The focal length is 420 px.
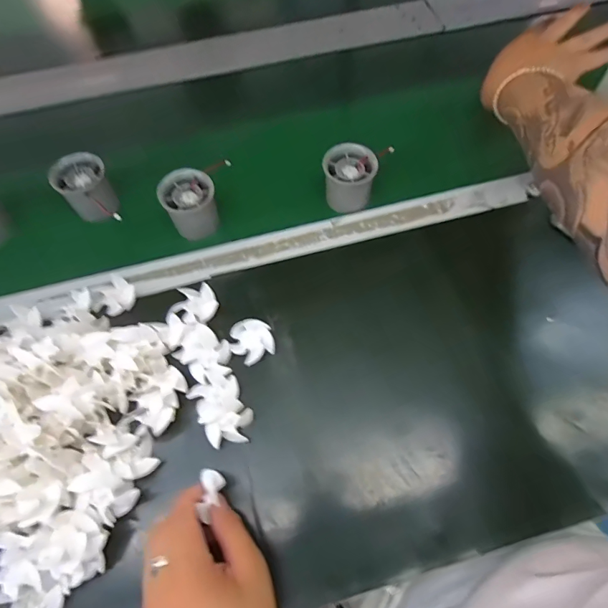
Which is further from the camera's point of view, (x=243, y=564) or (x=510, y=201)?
(x=510, y=201)

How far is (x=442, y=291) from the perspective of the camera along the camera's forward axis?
44.3 centimetres

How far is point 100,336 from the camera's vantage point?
0.37 m

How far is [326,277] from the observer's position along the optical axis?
456 millimetres

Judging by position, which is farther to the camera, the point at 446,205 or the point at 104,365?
the point at 446,205

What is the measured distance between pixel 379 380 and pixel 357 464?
0.11 m

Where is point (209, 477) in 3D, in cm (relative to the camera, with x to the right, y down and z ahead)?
(-7.3, 13.4, 32.1)

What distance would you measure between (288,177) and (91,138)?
0.32 m

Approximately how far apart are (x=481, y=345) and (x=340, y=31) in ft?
1.64

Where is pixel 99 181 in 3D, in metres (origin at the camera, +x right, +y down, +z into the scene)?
(-0.221, -0.132, 0.451)

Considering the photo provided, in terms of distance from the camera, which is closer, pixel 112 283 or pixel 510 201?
pixel 112 283

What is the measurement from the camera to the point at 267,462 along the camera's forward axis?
1.200ft

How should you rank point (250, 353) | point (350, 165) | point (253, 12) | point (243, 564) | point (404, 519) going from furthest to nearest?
point (253, 12) > point (350, 165) > point (250, 353) > point (404, 519) > point (243, 564)

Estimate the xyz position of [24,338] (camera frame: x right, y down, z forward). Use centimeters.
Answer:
(-25.3, 3.1, 37.7)

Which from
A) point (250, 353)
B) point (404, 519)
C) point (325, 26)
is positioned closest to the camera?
point (404, 519)

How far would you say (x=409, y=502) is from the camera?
344 millimetres

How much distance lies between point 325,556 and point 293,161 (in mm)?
629

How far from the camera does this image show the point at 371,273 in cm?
45.7

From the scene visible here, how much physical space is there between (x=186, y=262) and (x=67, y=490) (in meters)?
0.24

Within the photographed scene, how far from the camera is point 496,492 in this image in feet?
1.28

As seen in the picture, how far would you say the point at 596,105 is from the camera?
1.052 ft

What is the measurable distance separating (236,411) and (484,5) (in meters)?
0.68

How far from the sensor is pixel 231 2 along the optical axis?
3.559 feet
